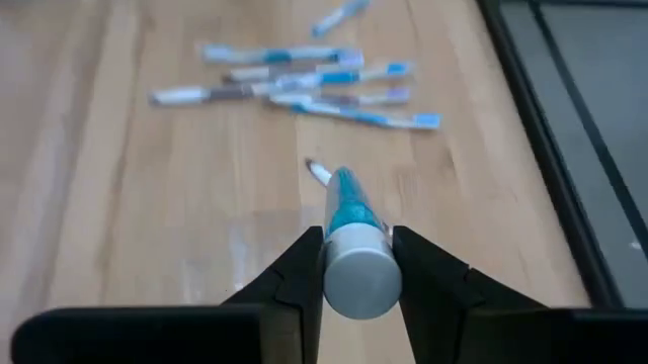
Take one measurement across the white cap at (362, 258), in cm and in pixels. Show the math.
Physical span ≈ 2.6 cm
Edges: (362, 223), (362, 319)
Span in pixels = 319 − 223 = 96 px
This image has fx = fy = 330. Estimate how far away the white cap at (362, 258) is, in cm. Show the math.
Distance = focal length × physical span / span in pixels = 330 × 2.6 / 96 = 8.9 cm
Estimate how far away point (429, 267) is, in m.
0.074
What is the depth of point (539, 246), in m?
0.364
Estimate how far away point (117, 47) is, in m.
0.401
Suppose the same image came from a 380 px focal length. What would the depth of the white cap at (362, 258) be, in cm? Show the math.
Distance = focal length × physical span / span in pixels = 380 × 2.6 / 96 = 10.3 cm
